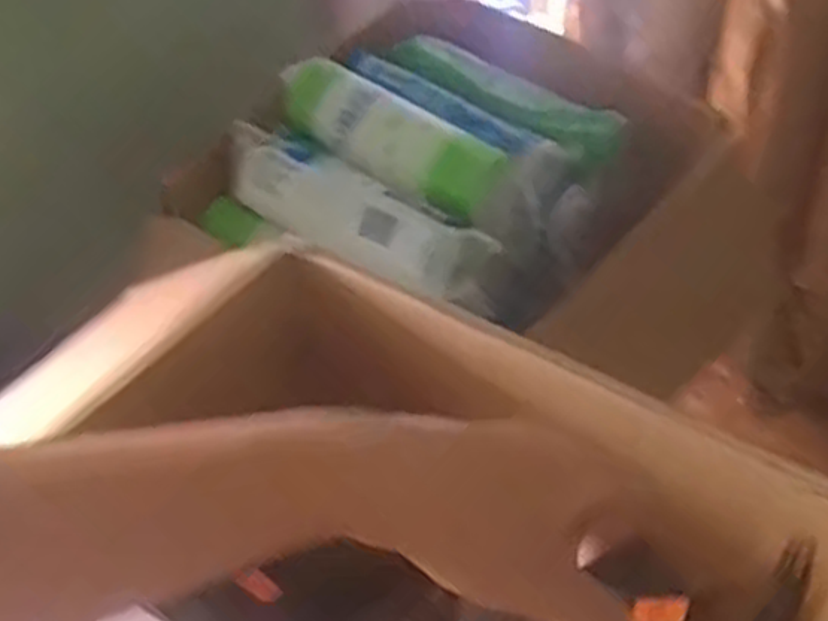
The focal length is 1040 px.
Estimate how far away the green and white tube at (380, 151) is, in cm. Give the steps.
Opposite edges: (281, 79), (503, 198)
Real size ≈ 25.6 cm
Size in the image = √((503 − 281)² + (198 − 79)²) = 252 px
Distance = focal length × real size / size in the image = 1040 × 25.6 / 252 = 105.7 cm
